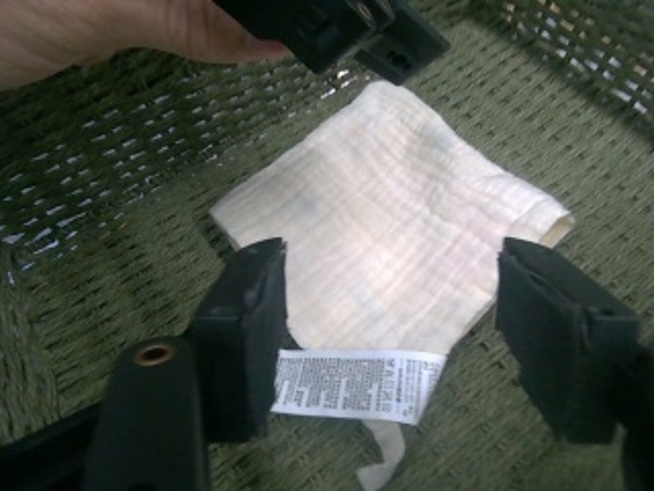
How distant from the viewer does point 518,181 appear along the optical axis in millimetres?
213

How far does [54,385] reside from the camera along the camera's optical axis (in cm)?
22.5

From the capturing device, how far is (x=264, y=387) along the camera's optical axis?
3.13 inches

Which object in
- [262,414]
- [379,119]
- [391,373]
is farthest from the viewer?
[379,119]

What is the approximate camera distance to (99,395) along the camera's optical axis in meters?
0.22

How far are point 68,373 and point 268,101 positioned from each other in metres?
0.19

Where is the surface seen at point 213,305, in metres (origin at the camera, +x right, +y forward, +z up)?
(-0.019, 0.075, -0.010)

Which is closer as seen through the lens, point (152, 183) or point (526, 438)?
point (526, 438)

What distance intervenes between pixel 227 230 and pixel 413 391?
0.12 m

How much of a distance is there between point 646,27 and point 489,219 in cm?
15.7

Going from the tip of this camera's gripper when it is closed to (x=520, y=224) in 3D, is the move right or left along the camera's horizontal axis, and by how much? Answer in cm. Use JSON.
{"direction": "right", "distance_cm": 7.3}

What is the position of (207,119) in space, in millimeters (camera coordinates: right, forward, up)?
(-71, 269, 75)

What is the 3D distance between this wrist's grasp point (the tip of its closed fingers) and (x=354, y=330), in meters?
0.10

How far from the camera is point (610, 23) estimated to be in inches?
10.13

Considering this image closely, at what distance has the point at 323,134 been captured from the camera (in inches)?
9.81

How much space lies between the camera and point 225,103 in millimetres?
268

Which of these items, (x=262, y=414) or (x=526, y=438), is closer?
(x=262, y=414)

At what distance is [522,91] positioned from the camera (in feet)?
0.95

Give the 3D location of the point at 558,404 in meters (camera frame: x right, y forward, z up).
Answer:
(0.039, 0.072, -0.027)

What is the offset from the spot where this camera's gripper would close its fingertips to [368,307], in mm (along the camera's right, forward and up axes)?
(4, 97, -21)

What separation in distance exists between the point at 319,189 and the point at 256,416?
0.17 meters

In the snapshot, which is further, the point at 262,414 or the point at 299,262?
the point at 299,262

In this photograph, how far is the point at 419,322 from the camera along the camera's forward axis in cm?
19.9

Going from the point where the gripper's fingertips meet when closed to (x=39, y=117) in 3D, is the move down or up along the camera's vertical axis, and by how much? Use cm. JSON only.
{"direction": "up", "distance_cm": 6.9}

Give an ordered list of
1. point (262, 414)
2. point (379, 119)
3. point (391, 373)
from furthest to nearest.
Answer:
point (379, 119) > point (391, 373) > point (262, 414)

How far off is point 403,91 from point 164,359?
0.23m

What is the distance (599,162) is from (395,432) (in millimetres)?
204
